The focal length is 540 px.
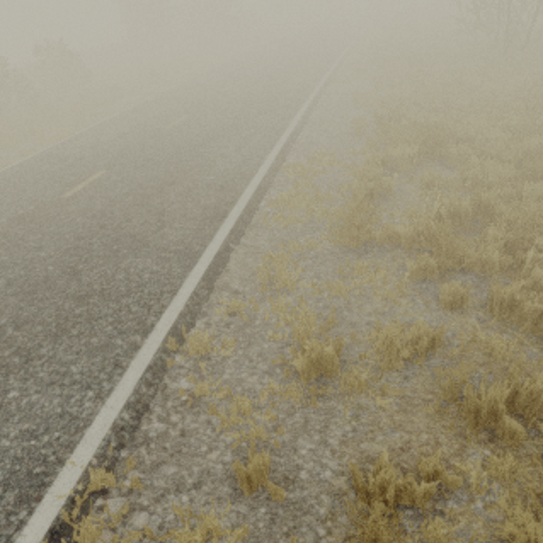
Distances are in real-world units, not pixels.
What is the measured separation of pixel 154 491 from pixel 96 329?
7.55 ft

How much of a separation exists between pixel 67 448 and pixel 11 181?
968 centimetres

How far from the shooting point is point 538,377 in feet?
14.9

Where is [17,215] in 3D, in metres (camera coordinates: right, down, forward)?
(-4.68, -1.03, 9.49)

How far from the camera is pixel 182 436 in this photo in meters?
4.51

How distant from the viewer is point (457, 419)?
453cm

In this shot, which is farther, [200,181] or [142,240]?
[200,181]

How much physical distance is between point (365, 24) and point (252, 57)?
1790cm

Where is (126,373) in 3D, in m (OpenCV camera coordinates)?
(-1.41, 0.98, 5.09)

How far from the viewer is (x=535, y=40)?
1962 centimetres

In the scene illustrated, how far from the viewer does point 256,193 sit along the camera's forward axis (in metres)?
9.74

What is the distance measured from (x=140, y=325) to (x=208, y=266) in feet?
5.18

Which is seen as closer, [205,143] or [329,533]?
[329,533]

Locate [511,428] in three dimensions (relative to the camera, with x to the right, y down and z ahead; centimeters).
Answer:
(170, 113, 417)

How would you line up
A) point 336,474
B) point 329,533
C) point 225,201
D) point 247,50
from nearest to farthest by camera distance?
point 329,533
point 336,474
point 225,201
point 247,50

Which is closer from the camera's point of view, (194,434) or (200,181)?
(194,434)

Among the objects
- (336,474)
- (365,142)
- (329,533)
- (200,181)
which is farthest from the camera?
(365,142)

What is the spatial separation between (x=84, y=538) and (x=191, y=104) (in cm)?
1704

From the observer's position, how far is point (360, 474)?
3.75 metres

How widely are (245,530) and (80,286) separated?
4.11 meters

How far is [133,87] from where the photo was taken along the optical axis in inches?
1040

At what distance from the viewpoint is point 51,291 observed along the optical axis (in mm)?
6610
